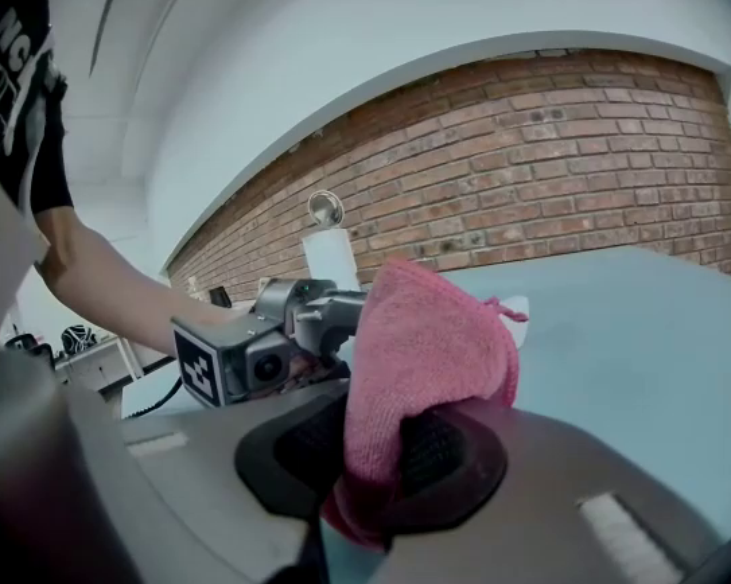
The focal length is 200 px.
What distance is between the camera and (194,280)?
28.62 inches

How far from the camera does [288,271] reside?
3.278 feet

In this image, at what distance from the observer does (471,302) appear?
0.09 metres

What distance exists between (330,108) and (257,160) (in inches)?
16.70

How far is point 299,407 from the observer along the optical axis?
73 mm

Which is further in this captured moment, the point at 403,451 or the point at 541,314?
the point at 541,314

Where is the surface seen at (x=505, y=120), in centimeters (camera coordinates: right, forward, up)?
(41.3, 41.2, 50.9)

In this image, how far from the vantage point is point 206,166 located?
949 millimetres

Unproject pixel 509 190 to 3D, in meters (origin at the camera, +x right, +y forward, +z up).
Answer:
(0.422, 0.479, 0.297)

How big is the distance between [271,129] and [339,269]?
0.67m

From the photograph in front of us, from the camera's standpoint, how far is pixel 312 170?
770 mm

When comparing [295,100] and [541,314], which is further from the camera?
[295,100]

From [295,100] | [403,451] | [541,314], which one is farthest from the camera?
[295,100]

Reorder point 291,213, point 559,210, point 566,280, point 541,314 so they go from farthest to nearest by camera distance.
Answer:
point 291,213
point 559,210
point 566,280
point 541,314

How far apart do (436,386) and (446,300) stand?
0.130 feet

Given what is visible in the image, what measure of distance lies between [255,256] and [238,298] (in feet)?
1.41

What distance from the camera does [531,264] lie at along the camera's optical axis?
0.46 m

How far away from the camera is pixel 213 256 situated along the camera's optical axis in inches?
55.25

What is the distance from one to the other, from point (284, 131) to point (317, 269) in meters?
0.58

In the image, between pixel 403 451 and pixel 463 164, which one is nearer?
pixel 403 451

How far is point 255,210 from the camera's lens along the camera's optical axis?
3.310 ft

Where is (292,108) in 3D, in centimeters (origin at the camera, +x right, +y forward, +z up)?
(-28.3, 58.2, 68.6)

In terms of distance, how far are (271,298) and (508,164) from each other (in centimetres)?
69.1
